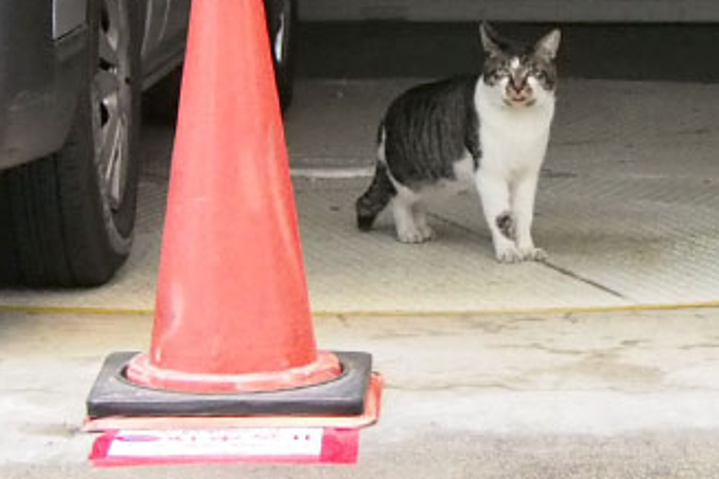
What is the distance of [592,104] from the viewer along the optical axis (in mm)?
17512

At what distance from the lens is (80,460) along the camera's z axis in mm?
8820

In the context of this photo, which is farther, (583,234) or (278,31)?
(278,31)

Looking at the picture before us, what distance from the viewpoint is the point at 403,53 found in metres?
20.7

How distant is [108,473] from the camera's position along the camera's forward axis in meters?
8.66

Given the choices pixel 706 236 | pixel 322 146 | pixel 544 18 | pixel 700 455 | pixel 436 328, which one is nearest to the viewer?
pixel 700 455

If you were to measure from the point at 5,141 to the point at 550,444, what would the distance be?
1598mm

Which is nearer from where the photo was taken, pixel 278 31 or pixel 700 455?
pixel 700 455

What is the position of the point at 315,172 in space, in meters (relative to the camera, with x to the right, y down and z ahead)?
(-0.14, -0.21, 15.14)

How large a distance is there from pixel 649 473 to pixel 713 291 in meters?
3.24

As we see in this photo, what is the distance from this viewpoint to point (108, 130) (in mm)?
11834

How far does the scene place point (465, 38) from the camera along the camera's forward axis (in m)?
21.7

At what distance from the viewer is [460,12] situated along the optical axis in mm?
22702

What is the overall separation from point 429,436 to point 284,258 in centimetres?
65

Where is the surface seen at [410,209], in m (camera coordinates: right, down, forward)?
(0.14, -0.08, 13.22)

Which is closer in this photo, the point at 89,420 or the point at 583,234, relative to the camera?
the point at 89,420

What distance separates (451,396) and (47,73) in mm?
1176

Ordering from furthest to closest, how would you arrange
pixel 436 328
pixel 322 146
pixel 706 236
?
pixel 322 146 → pixel 706 236 → pixel 436 328

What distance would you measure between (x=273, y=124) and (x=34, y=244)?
1691 millimetres

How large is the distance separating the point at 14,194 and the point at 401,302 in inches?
43.9

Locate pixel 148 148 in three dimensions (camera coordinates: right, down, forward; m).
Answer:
(-0.70, -0.30, 15.86)

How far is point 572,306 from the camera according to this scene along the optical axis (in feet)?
37.8

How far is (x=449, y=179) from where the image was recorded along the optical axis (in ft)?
43.0
